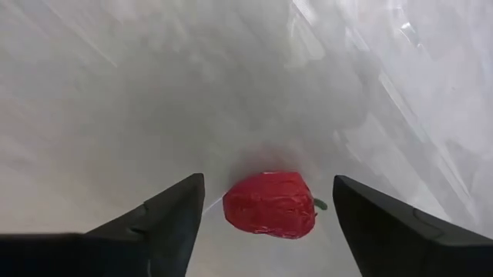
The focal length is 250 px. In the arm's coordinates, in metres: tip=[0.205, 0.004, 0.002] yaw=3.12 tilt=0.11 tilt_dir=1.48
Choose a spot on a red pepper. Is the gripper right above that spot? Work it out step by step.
Red pepper: at (269, 204)
Spot straight below the gripper: (271, 182)
Error right in the picture ≈ -0.001 m
Error up in the picture ≈ -0.007 m
Picture right, in the arm's axes = (cos(yaw), sin(yaw)) = (cos(3.12), sin(3.12)) = (-1.000, 0.022)
Picture up, in the arm's axes = (-sin(yaw), cos(yaw)) = (-0.022, -1.000)
Move = error right × picture right + error up × picture up = -0.001 × (-1.000, 0.022) + (-0.007) × (-0.022, -1.000) = (0.001, 0.007) m
Target = tip + move = (0.205, 0.004) + (0.001, 0.007) = (0.206, 0.011) m
Distance to move = √(0.001² + 0.007²) = 0.007 m
Lined up (within 0.02 m)? 0.007 < 0.02, so yes
